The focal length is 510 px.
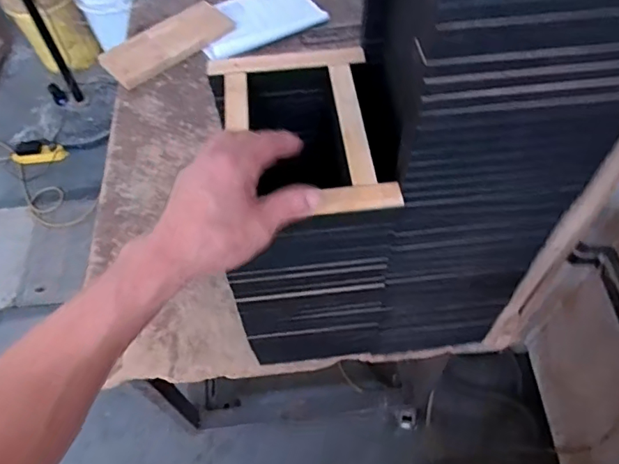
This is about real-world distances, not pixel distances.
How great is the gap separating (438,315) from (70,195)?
1.845 meters

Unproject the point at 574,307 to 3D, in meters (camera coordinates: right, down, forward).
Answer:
(0.634, 0.181, 1.213)

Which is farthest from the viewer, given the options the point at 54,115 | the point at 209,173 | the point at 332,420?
the point at 54,115

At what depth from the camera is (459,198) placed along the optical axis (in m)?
0.489

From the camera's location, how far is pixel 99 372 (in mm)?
367

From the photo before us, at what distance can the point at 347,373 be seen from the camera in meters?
1.518

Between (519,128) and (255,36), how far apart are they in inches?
42.32

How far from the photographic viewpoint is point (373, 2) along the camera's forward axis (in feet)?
1.754

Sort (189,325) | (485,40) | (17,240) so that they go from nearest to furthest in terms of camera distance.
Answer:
(485,40) < (189,325) < (17,240)

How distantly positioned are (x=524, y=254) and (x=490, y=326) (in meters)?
0.216

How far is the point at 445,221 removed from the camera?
522 millimetres

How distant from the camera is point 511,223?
553mm

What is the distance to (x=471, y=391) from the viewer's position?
1.511m

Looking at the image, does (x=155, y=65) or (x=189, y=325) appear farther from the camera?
(x=155, y=65)

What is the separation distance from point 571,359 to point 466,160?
103.9 centimetres

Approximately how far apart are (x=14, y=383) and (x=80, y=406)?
0.049 meters

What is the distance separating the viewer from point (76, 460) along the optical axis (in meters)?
1.374

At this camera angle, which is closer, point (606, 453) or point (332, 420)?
point (606, 453)

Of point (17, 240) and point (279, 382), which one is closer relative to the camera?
point (279, 382)

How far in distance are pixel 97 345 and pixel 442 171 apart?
30.7 cm

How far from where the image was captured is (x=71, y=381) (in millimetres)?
353

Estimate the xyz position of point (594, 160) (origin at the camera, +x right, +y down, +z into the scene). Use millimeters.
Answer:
(258, -65, 459)

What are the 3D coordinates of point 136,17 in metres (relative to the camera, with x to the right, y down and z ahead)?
(-0.492, -0.610, 1.437)
